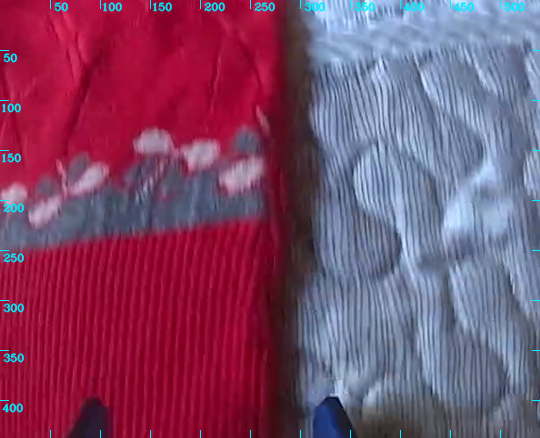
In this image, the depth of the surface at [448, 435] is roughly 12 centimeters.
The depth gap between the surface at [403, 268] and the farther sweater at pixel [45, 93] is 6 centimeters.
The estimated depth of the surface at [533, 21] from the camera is 15 centimeters.
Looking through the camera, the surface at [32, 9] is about 23 centimeters away.
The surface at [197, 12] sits 19 centimeters from the camera.
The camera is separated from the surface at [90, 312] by 15 centimeters.
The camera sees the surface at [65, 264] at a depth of 16 centimeters.
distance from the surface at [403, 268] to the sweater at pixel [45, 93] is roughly 16 centimeters
